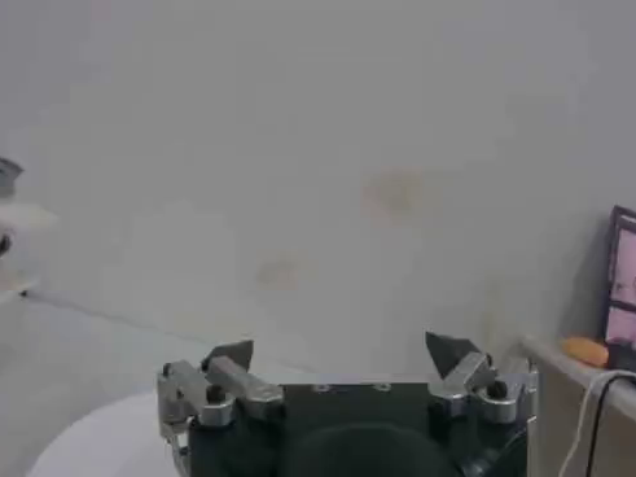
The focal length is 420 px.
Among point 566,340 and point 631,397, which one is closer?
point 631,397

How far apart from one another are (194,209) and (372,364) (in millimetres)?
383

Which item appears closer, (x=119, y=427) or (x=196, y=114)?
(x=119, y=427)

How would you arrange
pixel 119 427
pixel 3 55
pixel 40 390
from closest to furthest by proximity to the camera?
pixel 119 427 < pixel 40 390 < pixel 3 55

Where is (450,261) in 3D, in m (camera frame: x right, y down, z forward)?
(0.214, 0.037, 0.684)

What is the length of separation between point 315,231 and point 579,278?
1.494 ft

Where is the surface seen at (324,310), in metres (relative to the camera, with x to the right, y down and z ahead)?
(0.010, 0.116, 0.685)

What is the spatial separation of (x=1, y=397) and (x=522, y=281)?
0.72 m

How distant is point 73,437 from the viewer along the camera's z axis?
0.35 m

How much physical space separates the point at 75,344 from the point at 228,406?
533mm

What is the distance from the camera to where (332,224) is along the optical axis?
26.08 inches

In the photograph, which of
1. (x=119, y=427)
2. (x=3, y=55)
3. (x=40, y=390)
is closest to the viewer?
(x=119, y=427)

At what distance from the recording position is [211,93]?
2.037 feet

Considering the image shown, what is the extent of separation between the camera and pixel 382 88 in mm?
632

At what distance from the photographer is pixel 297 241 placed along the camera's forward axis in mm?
664

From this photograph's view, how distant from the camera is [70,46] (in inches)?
23.91

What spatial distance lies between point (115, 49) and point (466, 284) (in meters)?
0.64

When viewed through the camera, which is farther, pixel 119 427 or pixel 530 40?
pixel 530 40

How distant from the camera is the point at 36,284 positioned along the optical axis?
649 mm

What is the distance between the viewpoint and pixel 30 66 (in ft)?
2.03

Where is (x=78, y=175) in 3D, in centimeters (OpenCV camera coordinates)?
(-36.4, -9.5, 64.2)

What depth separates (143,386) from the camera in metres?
0.50

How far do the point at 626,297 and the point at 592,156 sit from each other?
232 mm
